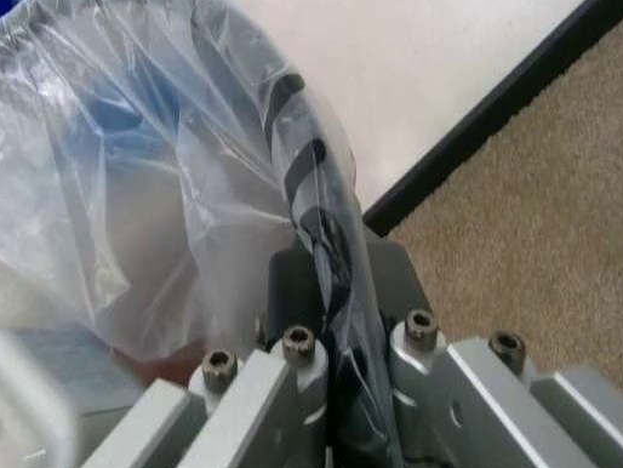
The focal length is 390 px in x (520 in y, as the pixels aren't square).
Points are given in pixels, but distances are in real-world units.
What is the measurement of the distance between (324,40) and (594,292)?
32.8cm

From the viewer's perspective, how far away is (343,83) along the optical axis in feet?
1.386

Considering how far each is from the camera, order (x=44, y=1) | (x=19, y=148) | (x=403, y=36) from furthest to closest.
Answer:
(x=403, y=36), (x=19, y=148), (x=44, y=1)

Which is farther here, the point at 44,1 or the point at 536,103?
the point at 536,103

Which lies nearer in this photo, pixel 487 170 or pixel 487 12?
pixel 487 12

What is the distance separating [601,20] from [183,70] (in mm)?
513

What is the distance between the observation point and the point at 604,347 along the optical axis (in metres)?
0.389

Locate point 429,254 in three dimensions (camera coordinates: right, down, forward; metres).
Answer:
(0.151, 0.019, 0.518)

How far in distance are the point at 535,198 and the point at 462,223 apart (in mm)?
81

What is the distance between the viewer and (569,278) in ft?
1.390

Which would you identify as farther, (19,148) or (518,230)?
(518,230)

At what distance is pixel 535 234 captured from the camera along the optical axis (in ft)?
1.488

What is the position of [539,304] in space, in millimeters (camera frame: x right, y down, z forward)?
(242, 57, 432)

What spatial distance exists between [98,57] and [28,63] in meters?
0.028

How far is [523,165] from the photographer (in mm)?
482

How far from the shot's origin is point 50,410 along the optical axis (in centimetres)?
7.7

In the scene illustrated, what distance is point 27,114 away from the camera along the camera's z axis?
5.72 inches

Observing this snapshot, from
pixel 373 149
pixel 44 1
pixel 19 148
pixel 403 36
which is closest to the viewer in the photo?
pixel 44 1

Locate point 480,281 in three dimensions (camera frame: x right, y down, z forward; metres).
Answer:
(0.197, 0.042, 0.473)

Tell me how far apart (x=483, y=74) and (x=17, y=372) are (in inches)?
19.35

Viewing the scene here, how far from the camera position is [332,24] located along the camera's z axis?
384 millimetres

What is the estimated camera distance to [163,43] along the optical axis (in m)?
0.131

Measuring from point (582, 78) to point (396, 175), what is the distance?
0.222m
